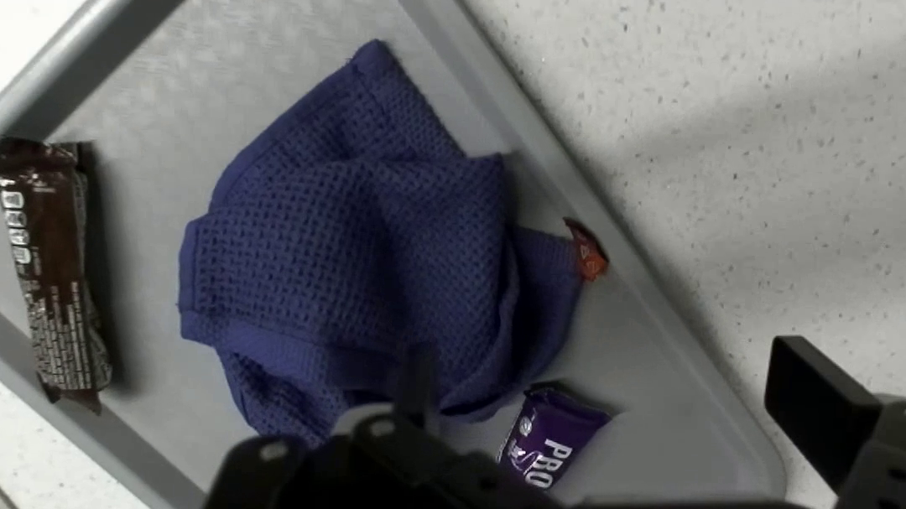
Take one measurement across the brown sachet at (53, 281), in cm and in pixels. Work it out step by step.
Physical span ≈ 12.6 cm
Endpoints: (37, 141), (67, 398)
Span in the image = √((67 - 37)² + (398 - 141)²) = 259 px
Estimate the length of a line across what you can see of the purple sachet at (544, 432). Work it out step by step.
Physical span ≈ 3.7 cm
Endpoints: (518, 417), (578, 453)
Span in the image = √((578 - 518)² + (453 - 417)²) = 70 px
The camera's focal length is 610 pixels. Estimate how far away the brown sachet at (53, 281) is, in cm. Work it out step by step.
Depth = focal length × physical span / span in the image = 610 × 12.6 / 259 = 29.7 cm
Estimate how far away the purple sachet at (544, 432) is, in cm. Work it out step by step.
Depth = focal length × physical span / span in the image = 610 × 3.7 / 70 = 32.2 cm
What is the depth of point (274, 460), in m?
0.10
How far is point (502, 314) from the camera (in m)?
0.28
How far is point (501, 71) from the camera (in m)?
0.26
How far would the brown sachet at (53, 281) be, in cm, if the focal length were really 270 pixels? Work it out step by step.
Depth = focal length × physical span / span in the image = 270 × 12.6 / 259 = 13.1 cm
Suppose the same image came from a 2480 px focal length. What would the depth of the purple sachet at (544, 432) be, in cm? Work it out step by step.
Depth = focal length × physical span / span in the image = 2480 × 3.7 / 70 = 131.1 cm
